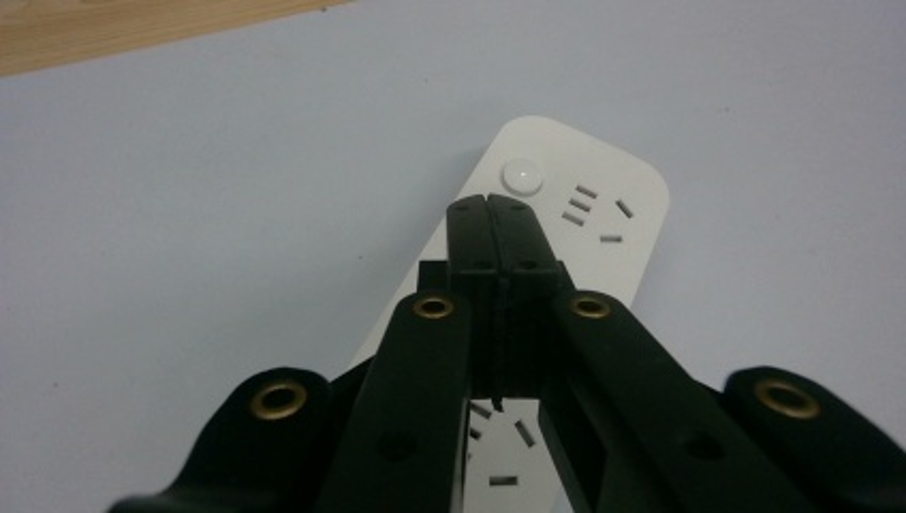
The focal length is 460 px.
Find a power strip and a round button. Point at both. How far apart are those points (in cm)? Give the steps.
Power strip: at (595, 195), depth ≈ 16.5 cm
Round button: at (520, 176), depth ≈ 16.6 cm
Gap across the image ≈ 2.7 cm
Depth gap = 16.6 - 16.5 = 0.1 cm
Straight-line distance = √(gap across the image² + depth gap²) = √(2.7² + 0.1²) = 2.7 cm
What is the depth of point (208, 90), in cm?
21.7
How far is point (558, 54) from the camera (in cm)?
24.0
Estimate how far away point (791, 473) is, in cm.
5.3
